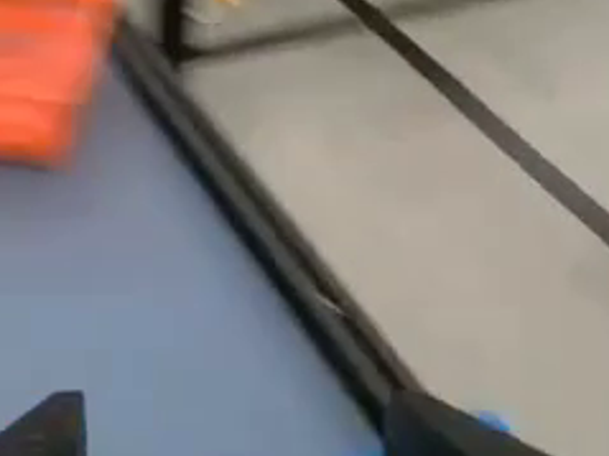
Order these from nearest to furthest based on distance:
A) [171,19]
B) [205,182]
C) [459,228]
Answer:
[205,182] < [171,19] < [459,228]

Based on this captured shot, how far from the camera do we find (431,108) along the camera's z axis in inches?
77.63

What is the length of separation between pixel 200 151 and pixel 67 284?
0.101 metres

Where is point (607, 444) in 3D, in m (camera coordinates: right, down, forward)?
(0.469, 0.344, 1.377)

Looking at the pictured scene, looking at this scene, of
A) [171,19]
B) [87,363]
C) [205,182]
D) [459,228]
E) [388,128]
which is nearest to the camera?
[87,363]

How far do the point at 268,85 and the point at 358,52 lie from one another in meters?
0.278

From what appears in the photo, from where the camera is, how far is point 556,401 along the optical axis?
1423 millimetres

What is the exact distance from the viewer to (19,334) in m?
0.335

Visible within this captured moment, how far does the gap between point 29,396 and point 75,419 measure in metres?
0.245

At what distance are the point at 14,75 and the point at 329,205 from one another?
50.32 inches

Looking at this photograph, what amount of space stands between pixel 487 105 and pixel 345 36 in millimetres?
396

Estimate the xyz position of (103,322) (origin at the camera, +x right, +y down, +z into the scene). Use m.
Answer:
(-0.087, 0.041, 0.348)

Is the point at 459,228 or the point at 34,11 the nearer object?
the point at 34,11

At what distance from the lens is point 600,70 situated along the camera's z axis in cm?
217.9

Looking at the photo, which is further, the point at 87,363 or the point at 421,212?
the point at 421,212

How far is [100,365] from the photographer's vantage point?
1.087ft

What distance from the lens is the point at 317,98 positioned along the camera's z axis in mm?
1939

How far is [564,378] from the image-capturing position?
1458 millimetres

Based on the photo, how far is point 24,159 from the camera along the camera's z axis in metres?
0.411

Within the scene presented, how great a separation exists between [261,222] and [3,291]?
0.122m

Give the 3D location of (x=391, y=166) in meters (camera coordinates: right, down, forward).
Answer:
(0.172, -0.126, 1.800)

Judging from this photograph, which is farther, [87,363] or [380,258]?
[380,258]

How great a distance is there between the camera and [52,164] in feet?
1.358
